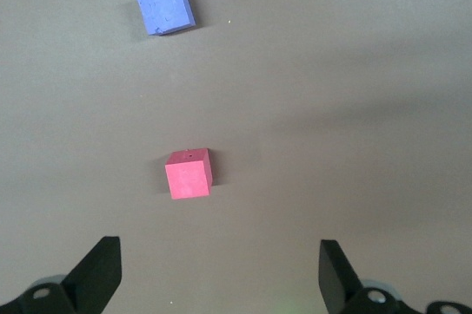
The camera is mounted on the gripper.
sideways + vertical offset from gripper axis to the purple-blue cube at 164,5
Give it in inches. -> 3.7 inches left and 8.1 inches up.
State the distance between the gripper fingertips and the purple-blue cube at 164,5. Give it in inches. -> 15.1 inches.
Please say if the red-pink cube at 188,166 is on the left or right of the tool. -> Left.
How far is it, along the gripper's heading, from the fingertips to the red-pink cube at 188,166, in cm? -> 35.2 centimeters.
